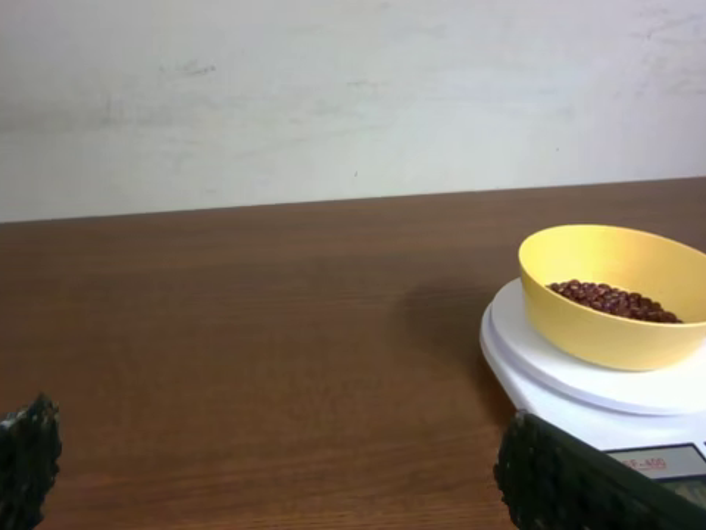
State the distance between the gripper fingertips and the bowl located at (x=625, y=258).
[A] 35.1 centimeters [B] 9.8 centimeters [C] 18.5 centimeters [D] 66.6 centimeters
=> A
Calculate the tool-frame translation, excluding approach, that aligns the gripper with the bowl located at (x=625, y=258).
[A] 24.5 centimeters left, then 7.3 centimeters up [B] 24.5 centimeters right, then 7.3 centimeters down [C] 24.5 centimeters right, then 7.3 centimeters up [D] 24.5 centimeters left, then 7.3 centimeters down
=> B
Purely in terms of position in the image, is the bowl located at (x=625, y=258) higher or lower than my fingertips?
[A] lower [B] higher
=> B
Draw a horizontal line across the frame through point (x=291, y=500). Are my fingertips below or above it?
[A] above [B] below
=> A
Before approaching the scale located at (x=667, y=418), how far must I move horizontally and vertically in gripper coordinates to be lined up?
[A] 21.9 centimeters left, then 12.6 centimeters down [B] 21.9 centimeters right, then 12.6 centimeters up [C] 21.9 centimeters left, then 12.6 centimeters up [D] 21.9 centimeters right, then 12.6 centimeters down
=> D
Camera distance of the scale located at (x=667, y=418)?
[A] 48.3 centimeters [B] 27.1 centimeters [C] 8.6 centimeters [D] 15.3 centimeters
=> B
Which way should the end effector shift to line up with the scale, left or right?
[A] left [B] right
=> B
